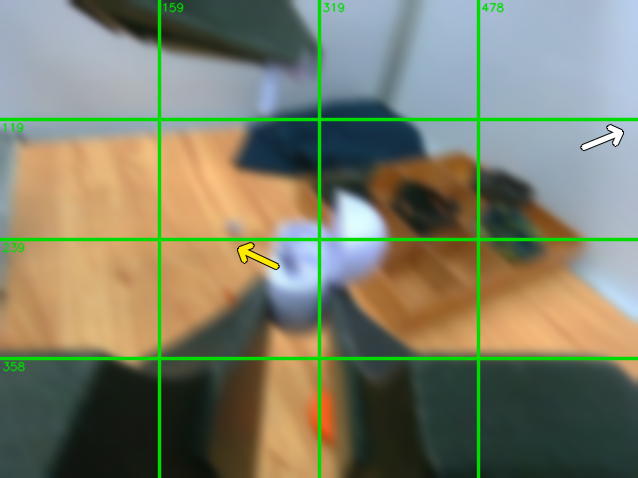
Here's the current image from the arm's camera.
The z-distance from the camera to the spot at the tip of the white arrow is 51.4 cm.
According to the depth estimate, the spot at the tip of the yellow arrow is 50.5 cm from the camera.
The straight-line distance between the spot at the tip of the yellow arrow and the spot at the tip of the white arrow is 53.0 cm.
